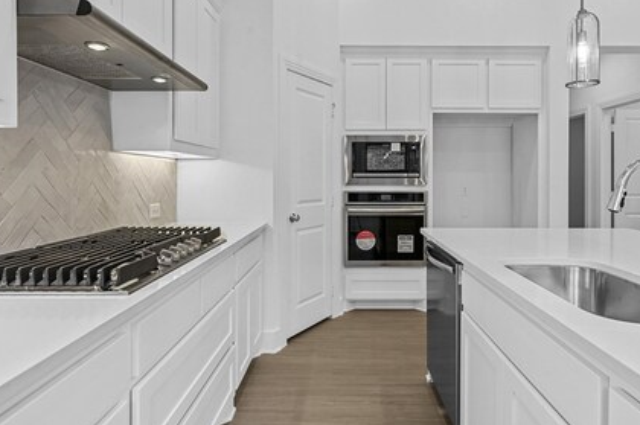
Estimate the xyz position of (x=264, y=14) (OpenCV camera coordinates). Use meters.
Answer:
(-0.39, -1.41, 3.26)

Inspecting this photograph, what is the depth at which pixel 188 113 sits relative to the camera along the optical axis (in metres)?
2.65

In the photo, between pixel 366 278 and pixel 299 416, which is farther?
pixel 366 278

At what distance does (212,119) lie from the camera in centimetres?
309

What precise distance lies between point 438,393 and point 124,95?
7.35 ft

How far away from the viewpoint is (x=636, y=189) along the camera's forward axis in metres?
4.88

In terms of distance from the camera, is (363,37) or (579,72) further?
(363,37)

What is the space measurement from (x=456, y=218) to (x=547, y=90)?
1520 mm

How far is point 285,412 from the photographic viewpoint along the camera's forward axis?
8.29 ft

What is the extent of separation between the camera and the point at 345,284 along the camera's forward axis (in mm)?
4272

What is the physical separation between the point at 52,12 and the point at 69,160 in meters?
0.99

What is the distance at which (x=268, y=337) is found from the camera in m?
3.37

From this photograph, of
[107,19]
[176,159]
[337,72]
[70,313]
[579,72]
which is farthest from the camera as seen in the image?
[337,72]

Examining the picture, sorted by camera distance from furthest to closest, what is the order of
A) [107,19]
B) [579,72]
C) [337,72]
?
[337,72]
[579,72]
[107,19]

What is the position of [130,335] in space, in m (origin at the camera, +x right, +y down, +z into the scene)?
(-0.47, 0.31, 1.23)

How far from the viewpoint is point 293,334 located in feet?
11.8

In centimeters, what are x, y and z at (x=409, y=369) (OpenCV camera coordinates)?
(57, 99, 303)

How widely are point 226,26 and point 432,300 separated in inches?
92.1

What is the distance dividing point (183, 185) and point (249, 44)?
1.10 meters

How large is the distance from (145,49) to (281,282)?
6.92ft

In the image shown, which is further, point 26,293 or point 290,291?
point 290,291

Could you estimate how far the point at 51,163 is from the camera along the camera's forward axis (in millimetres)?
1943

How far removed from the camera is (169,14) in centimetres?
231
